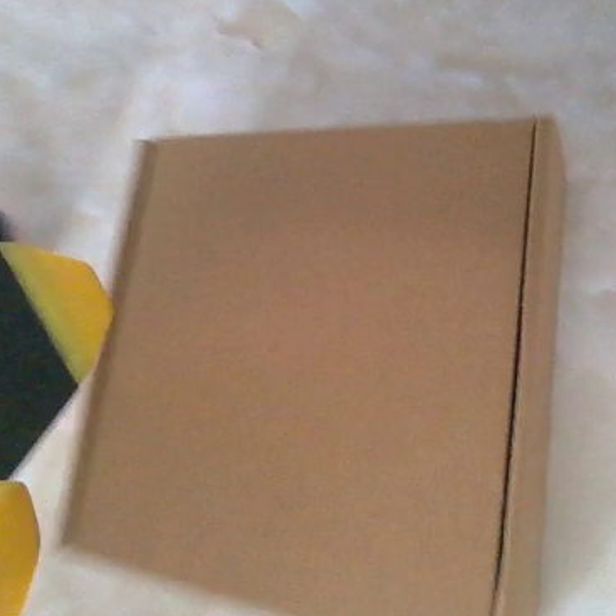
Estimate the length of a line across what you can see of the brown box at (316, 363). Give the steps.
True span: about 14.8 cm
Edges: (297, 614), (334, 131)
Span in the image = sqrt((334 - 297)^2 + (614 - 131)^2) = 484 px
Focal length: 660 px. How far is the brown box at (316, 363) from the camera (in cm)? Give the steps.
Distance = focal length * true span / span in the image = 660 * 14.8 / 484 = 20.2 cm
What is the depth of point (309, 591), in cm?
18.5
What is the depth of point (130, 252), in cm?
24.3
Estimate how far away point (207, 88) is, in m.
0.320
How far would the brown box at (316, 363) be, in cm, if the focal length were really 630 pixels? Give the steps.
Distance = focal length * true span / span in the image = 630 * 14.8 / 484 = 19.3 cm
